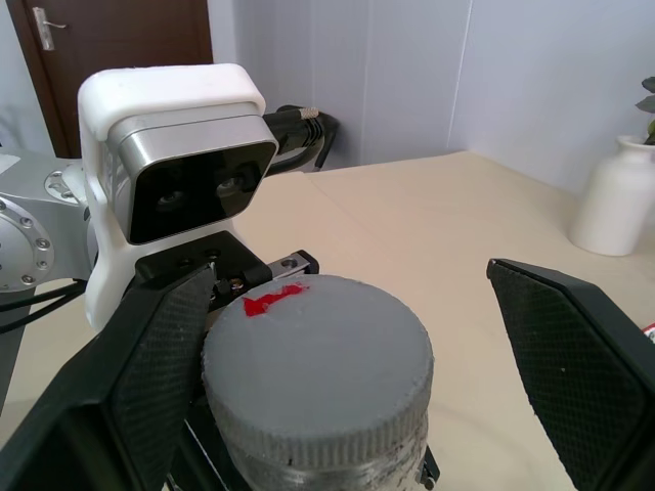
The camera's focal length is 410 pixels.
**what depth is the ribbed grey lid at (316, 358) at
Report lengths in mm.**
approx. 79 mm

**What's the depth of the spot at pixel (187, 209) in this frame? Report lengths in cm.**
approx. 11.8 cm

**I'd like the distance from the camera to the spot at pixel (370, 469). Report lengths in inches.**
approx. 2.7 in

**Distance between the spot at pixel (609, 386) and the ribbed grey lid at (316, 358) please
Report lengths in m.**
approx. 0.049 m

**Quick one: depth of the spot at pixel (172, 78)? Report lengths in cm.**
approx. 10.2 cm

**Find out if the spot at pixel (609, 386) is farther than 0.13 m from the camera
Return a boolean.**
false

